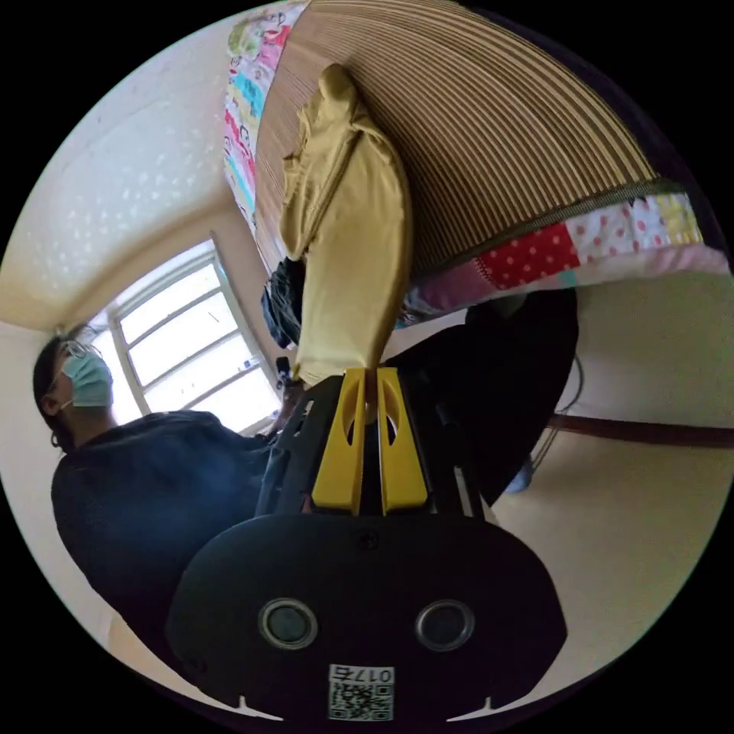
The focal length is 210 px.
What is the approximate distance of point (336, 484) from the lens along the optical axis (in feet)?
0.206

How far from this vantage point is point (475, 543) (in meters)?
0.041

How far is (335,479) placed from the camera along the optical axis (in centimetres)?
6.5

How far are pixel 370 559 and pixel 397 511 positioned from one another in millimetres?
21

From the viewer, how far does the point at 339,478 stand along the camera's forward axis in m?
0.065

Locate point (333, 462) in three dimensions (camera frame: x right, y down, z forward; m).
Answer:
(-0.012, 0.031, 0.070)

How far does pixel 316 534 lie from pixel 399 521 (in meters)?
0.021

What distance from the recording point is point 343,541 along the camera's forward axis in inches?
1.70

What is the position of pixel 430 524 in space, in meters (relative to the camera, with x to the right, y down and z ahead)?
(0.016, 0.039, 0.047)

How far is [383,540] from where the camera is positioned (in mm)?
44

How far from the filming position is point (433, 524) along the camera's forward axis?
0.047 meters

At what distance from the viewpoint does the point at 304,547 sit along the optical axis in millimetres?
41

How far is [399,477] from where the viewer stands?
66 millimetres

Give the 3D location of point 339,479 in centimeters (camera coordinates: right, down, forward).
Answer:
(-0.9, 3.4, 6.5)
